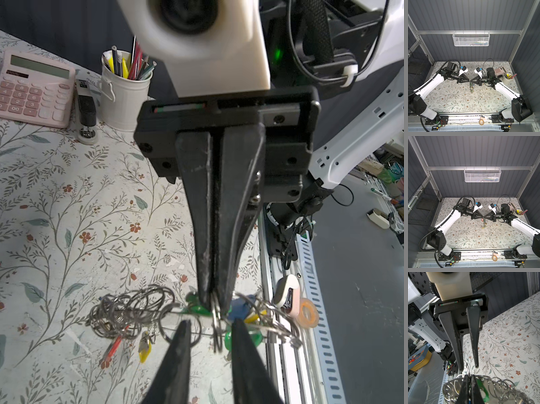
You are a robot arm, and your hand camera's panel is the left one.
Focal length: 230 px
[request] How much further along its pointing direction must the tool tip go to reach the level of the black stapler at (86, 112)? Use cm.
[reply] 37.5 cm.
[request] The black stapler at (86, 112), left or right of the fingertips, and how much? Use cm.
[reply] Left: 21.7 cm.
